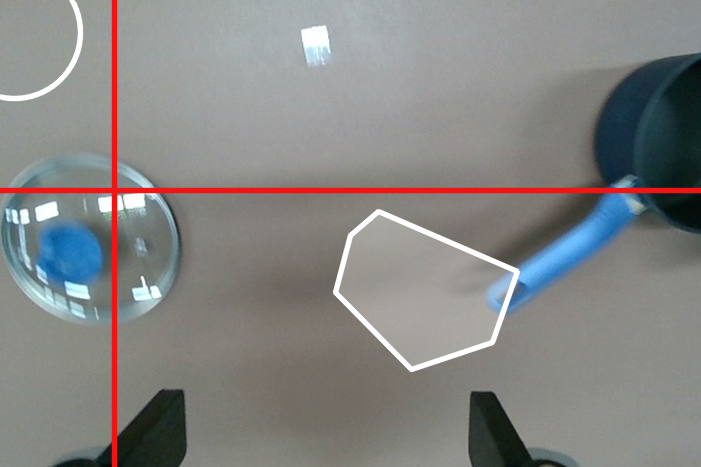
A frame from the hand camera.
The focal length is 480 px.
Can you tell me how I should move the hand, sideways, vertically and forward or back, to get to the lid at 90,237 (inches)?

9 inches left / 1 inch up / 10 inches forward

